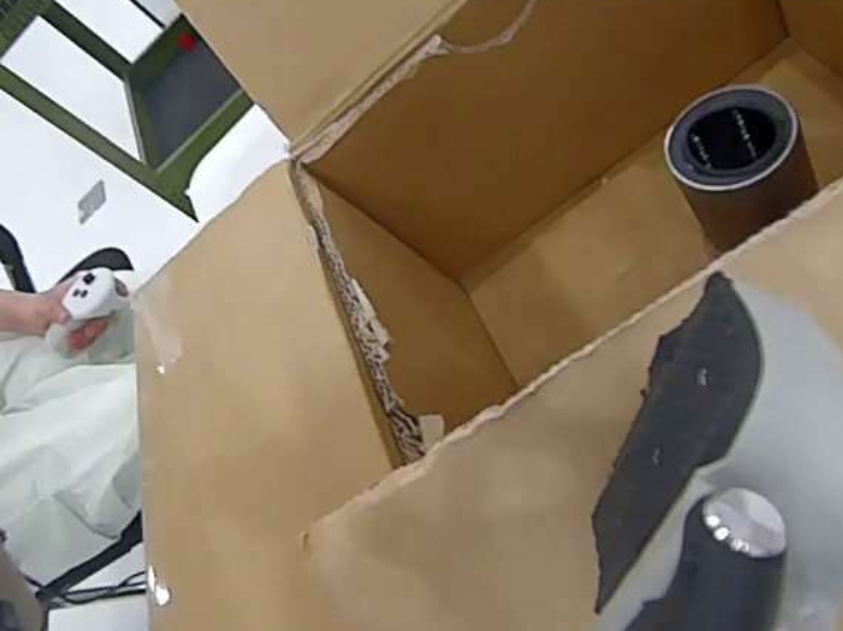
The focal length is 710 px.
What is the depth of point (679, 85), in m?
0.366
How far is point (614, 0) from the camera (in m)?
0.318
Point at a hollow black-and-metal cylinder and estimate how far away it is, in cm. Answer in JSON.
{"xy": [720, 126], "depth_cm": 30.3}
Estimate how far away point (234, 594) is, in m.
0.249
